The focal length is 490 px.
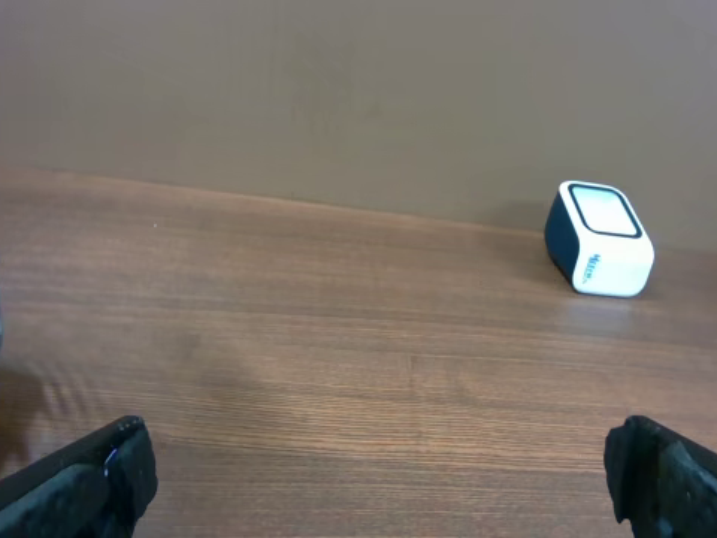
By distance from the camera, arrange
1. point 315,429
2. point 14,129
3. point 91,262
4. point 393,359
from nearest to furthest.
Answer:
point 315,429, point 393,359, point 91,262, point 14,129

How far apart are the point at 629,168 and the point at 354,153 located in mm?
355

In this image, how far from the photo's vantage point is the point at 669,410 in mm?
373

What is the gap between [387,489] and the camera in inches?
11.24

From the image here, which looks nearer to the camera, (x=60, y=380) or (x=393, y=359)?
(x=60, y=380)

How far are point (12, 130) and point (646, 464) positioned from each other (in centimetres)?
71.3

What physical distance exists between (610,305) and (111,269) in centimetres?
49.8

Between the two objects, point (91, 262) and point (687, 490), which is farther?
point (91, 262)

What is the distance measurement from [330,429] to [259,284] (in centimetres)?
18.1

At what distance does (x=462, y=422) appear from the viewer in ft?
1.11

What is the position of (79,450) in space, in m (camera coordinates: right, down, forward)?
(-0.044, 0.029, 0.079)

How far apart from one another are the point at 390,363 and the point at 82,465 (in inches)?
12.47

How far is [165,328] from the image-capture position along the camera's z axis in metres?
0.39

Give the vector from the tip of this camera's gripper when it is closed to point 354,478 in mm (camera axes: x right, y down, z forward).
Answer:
(-7, 92, 195)

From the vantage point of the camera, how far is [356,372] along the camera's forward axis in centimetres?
37.0

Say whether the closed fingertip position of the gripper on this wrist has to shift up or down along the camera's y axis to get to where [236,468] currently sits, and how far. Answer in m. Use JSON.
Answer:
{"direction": "down", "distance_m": 0.083}

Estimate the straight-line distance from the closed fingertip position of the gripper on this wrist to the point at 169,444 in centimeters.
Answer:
24.4

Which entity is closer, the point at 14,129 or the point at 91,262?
the point at 91,262

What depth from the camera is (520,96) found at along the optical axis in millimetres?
562

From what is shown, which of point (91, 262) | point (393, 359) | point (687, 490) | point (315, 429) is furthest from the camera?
point (91, 262)

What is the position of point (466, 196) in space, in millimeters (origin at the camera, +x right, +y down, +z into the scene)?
(143, -95, 629)

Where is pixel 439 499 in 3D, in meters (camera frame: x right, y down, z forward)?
(0.048, 0.137, 0.283)

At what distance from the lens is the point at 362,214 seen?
62.3cm

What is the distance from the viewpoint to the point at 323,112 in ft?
1.89

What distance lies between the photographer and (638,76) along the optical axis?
547 mm

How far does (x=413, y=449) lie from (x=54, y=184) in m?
0.52

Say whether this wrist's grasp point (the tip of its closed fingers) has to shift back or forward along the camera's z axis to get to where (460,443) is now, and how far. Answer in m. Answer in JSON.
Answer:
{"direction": "forward", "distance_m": 0.227}
